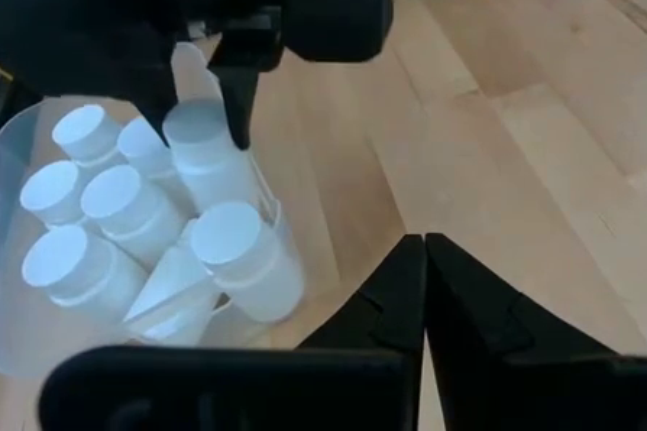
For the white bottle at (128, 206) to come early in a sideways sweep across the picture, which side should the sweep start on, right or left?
Left.

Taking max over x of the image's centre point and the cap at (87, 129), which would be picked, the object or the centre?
The centre.

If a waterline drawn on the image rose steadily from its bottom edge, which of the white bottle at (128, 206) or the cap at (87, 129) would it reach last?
The cap.

